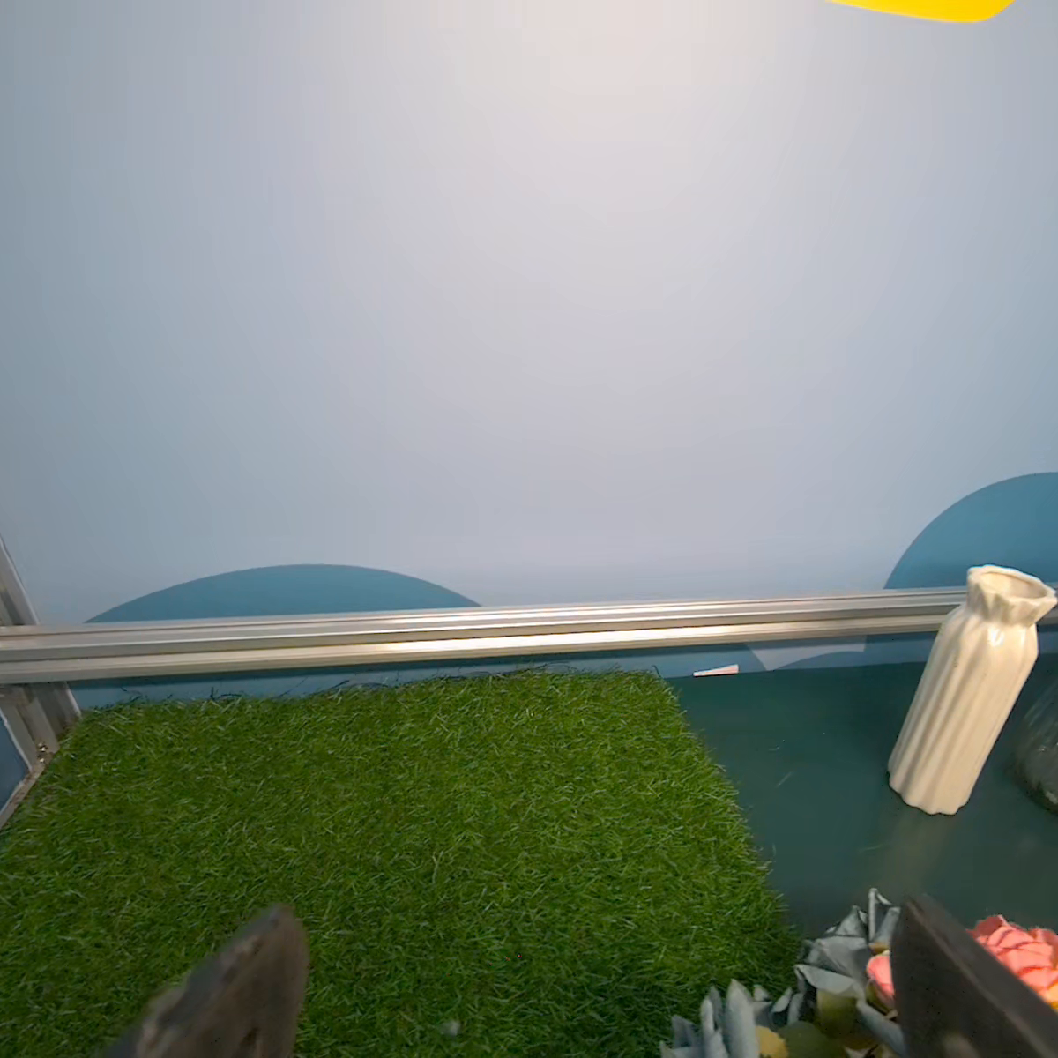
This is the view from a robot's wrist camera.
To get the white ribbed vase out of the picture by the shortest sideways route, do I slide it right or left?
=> right
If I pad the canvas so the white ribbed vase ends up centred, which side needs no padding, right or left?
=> left
